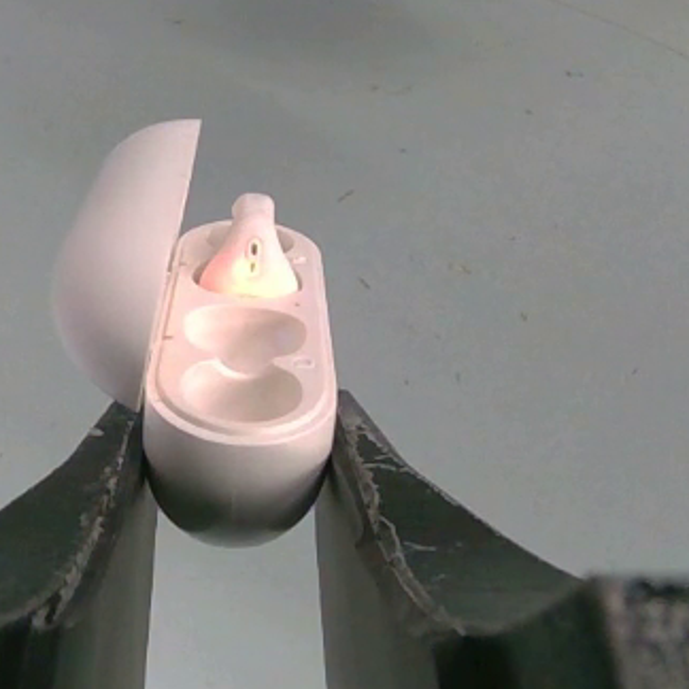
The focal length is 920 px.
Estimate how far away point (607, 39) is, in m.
0.39
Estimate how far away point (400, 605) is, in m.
0.07
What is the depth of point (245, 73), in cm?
38.8
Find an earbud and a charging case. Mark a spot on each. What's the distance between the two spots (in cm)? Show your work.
Earbud: pixel (245, 271), depth ≈ 13.4 cm
Charging case: pixel (200, 356), depth ≈ 12.0 cm
Offset across the image ≈ 1.3 cm
Depth offset = 13.4 - 12.0 = 1.4 cm
Straight-line distance = sqrt(offset across the image^2 + depth offset^2) = sqrt(1.3^2 + 1.4^2) = 1.9 cm
